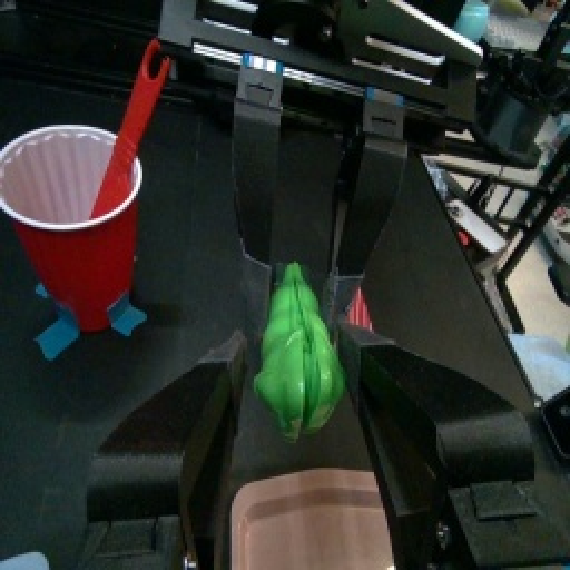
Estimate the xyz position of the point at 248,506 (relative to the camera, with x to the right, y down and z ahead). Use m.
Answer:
(-0.031, 0.136, 0.288)

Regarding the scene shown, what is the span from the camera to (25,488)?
281 millimetres

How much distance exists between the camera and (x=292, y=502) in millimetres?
304

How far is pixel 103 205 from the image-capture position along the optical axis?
0.315 meters

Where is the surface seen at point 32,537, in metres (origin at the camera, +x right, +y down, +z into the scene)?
(-0.195, 0.144, 0.265)

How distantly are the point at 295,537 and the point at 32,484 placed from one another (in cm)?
21.9

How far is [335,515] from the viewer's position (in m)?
0.310

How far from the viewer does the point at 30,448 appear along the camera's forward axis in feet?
0.973

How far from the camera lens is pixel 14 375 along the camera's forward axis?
326mm

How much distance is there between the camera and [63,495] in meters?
0.284

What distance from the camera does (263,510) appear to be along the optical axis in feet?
0.970

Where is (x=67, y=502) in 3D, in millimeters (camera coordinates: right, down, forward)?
(-178, 131, 282)

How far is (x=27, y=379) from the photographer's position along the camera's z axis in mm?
326
